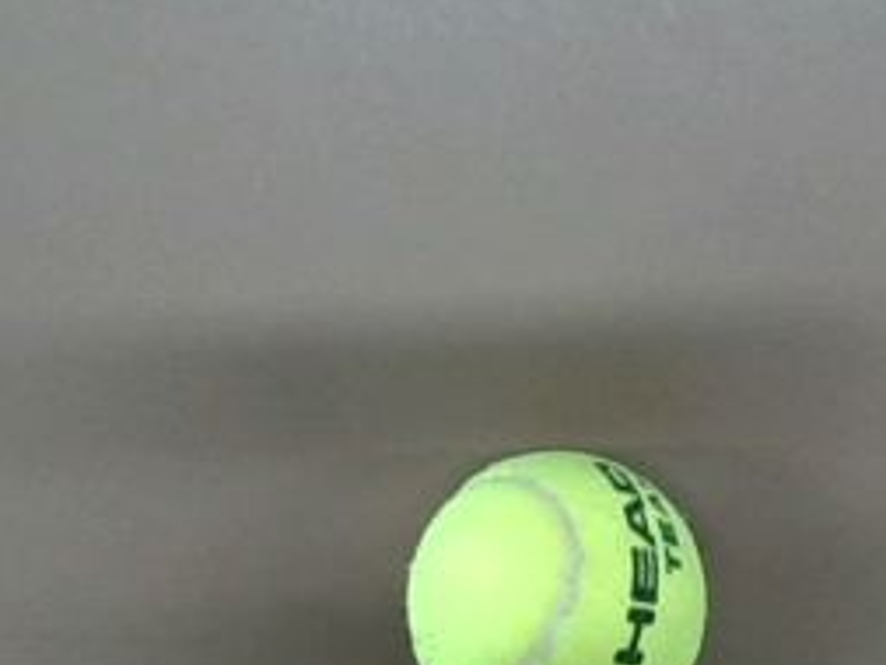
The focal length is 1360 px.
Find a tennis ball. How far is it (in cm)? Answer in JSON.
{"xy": [558, 568], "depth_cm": 27.7}
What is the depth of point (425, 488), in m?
0.328
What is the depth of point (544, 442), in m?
0.326
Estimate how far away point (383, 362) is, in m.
0.323
